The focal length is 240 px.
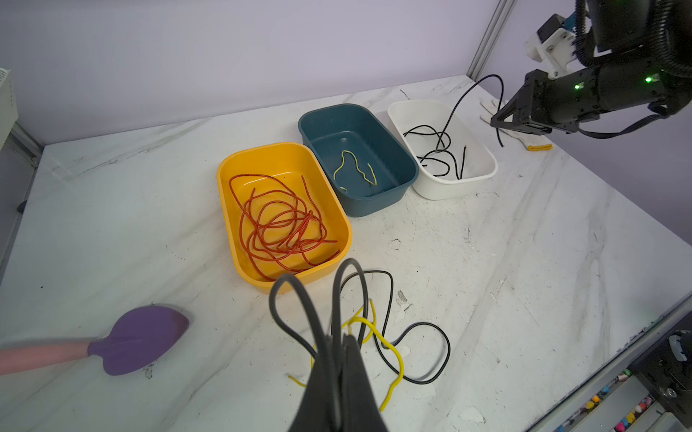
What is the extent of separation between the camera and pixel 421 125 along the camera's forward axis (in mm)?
599

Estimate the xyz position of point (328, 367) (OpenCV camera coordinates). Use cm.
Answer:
(-0.3, 4.5, 7.6)

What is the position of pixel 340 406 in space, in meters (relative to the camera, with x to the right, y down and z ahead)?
(0.000, 0.048, 0.064)

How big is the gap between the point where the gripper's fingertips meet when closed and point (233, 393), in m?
0.27

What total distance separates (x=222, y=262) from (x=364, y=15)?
0.61m

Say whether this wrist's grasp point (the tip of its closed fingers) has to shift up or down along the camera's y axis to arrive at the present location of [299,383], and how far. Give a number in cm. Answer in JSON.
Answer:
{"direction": "down", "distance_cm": 14.4}

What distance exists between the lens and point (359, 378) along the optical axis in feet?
0.23

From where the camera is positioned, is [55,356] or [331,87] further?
[331,87]

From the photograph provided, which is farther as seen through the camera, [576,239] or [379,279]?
[576,239]

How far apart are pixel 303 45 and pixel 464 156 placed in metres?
0.44

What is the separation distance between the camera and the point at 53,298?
327 millimetres

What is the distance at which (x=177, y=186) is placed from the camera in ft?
1.48

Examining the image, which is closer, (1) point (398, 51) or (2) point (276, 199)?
(2) point (276, 199)

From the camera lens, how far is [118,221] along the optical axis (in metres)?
0.40

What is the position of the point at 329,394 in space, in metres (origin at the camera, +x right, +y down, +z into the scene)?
(-0.003, 0.046, 0.066)

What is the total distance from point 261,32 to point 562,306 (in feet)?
2.41

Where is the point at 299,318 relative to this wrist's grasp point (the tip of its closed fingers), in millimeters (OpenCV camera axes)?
(-55, 86, 244)

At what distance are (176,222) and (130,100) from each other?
0.31 metres

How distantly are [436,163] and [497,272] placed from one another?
0.808 feet

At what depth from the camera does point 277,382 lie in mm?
295

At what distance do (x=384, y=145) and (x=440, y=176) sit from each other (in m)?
0.14

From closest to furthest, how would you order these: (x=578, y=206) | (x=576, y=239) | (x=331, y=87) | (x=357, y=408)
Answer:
1. (x=357, y=408)
2. (x=576, y=239)
3. (x=578, y=206)
4. (x=331, y=87)

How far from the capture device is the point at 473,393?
30.5cm

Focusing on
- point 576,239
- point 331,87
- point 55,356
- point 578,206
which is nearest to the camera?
point 55,356

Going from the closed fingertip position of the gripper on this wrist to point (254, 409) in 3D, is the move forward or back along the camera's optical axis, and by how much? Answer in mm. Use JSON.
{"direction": "forward", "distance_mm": 185}

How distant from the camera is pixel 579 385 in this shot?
322mm

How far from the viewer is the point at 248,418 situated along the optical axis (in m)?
0.27
